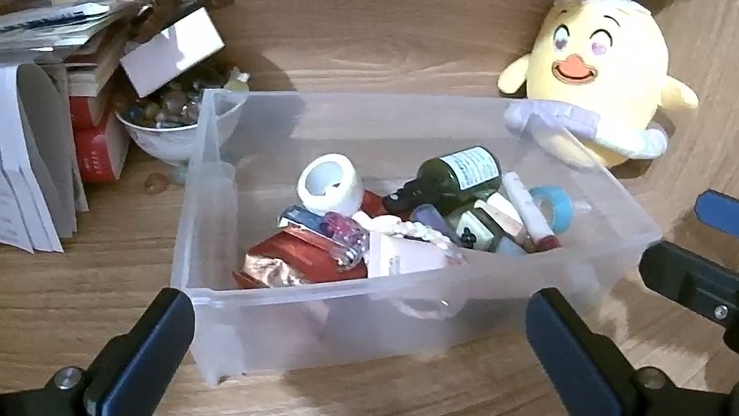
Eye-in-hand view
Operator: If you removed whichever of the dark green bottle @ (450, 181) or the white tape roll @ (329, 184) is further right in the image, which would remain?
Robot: the white tape roll
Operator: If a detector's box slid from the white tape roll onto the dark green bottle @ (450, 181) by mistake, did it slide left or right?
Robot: right
